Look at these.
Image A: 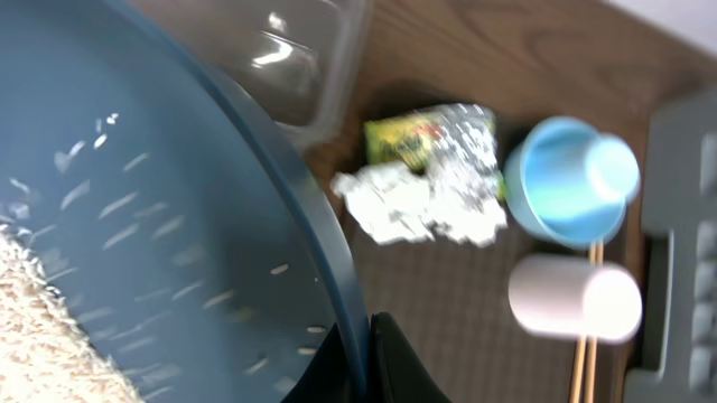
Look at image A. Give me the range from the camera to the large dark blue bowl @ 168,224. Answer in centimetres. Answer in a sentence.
The z-distance from the camera to the large dark blue bowl @ 168,224 is 12.2 cm.
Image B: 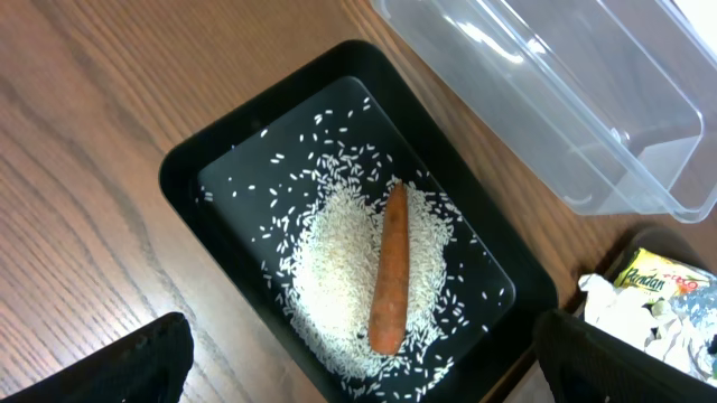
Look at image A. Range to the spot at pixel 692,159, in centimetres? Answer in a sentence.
The spot at pixel 692,159 is at a depth of 38.2 cm.
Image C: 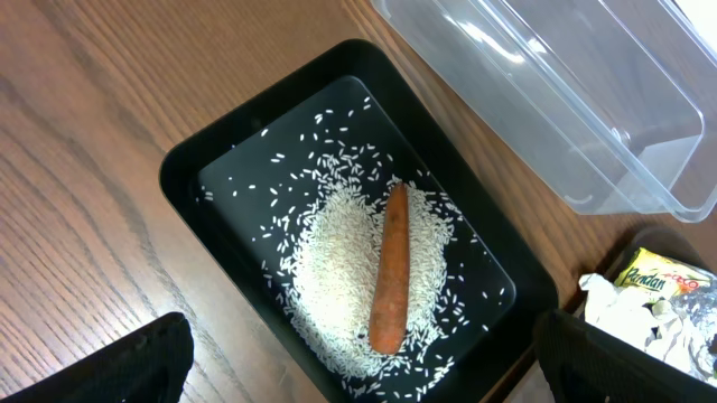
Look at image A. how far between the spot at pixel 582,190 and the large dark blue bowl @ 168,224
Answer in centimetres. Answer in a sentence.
distance from the spot at pixel 582,190 to the large dark blue bowl @ 168,224 is roughly 30.9 cm
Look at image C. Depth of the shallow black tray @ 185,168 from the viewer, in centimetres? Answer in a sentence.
The shallow black tray @ 185,168 sits 25.7 cm from the camera.
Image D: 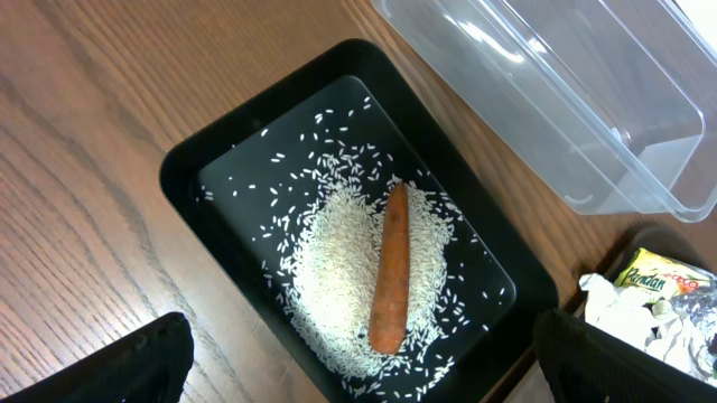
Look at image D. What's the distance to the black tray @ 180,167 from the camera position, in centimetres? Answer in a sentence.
The camera sees the black tray @ 180,167 at a depth of 25.2 cm.
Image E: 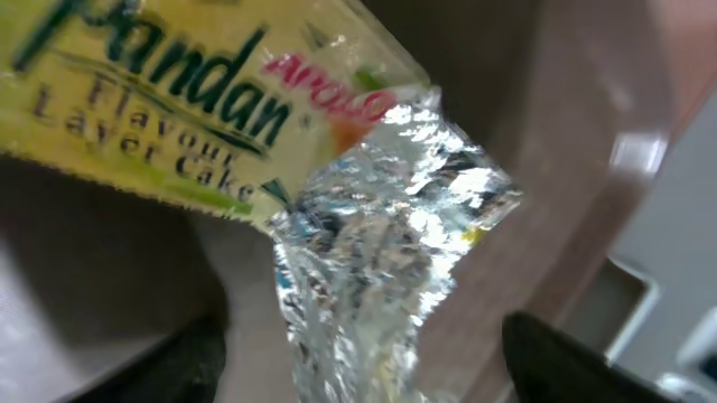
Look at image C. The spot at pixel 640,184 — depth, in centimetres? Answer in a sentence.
The spot at pixel 640,184 has a depth from the camera of 25.5 cm.
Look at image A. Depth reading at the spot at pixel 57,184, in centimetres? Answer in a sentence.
Along the camera's viewing axis, the spot at pixel 57,184 is 12.7 cm out.
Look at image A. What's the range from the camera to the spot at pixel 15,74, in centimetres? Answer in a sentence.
The spot at pixel 15,74 is at a depth of 11.1 cm.
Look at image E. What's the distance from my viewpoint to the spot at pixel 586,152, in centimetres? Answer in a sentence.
The distance from the camera to the spot at pixel 586,152 comes out to 16.5 cm.
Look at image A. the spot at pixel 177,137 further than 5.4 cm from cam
yes
